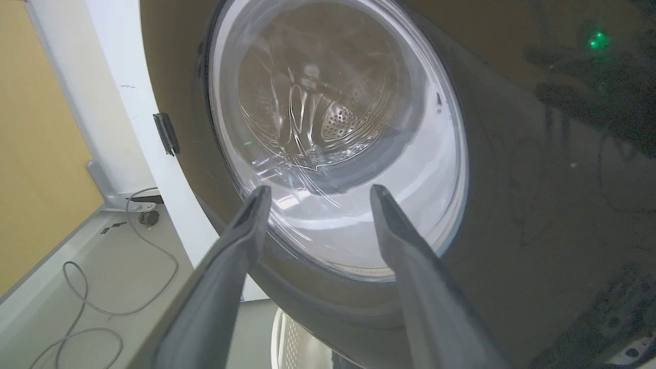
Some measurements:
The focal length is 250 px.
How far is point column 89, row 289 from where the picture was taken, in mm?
708 millimeters
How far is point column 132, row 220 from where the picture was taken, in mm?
981 millimeters
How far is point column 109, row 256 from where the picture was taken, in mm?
825 millimeters
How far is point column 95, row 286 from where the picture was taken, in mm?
716 millimeters
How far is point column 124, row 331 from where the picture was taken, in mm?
594 millimeters
